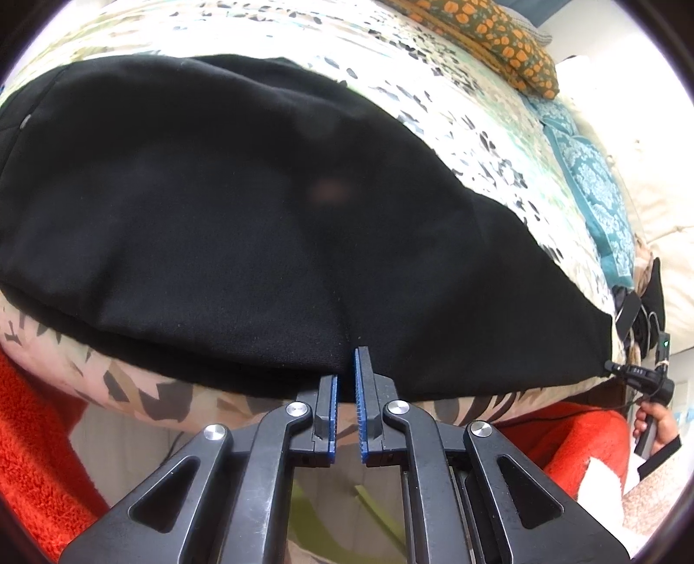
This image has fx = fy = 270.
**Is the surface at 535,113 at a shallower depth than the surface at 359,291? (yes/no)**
No

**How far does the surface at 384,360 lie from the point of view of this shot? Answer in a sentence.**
It's 14.3cm away.

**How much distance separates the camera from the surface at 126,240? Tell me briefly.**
Looks like 10.0cm.

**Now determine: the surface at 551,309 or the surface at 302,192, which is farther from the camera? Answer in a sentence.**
The surface at 551,309 is more distant.

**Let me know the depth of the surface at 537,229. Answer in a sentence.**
The surface at 537,229 sits about 31.9cm away.

